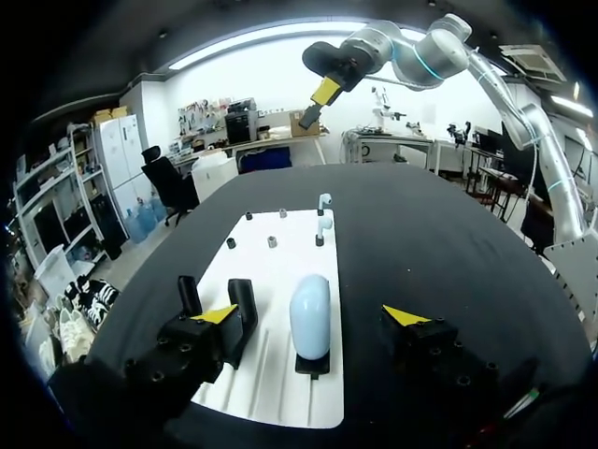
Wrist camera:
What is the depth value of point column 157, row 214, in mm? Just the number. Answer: 2280
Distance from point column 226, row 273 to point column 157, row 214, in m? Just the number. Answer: 3.066
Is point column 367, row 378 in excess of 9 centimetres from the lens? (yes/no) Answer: yes
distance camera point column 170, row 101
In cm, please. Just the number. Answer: 230.3
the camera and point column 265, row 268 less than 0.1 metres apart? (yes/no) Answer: no
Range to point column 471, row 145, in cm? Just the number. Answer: 199.8
